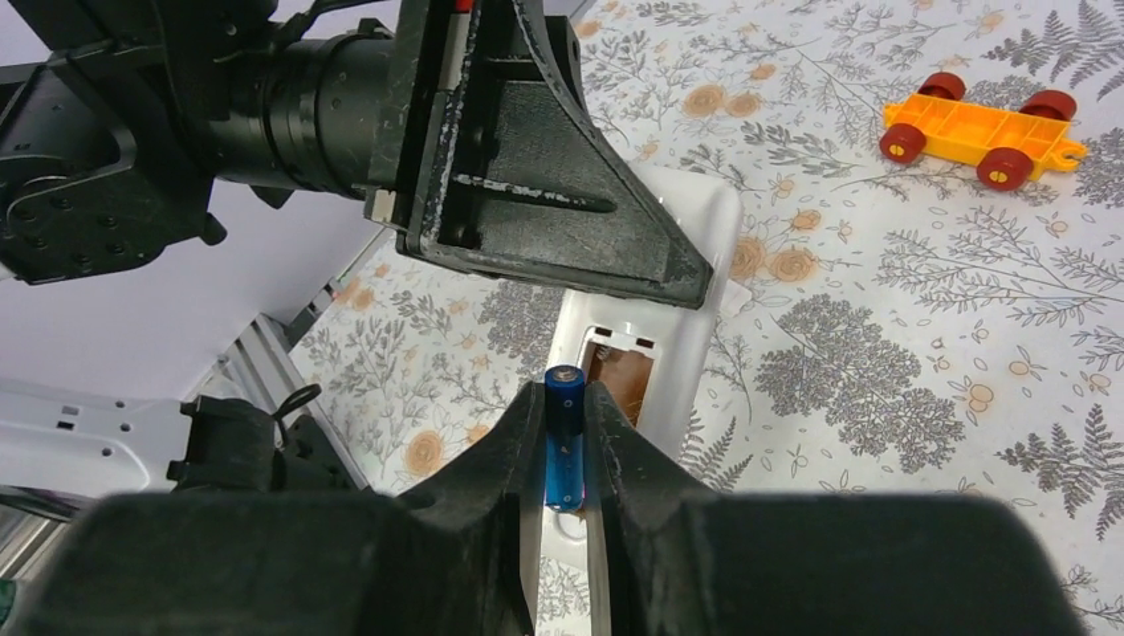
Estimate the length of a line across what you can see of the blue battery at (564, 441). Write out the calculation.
Real size ≈ 3.9 cm
Opposite edges: (564, 366), (564, 510)
Size in pixels = 510 - 366 = 144 px
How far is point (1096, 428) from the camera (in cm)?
29.0
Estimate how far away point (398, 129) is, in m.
0.168
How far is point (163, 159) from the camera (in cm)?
20.6
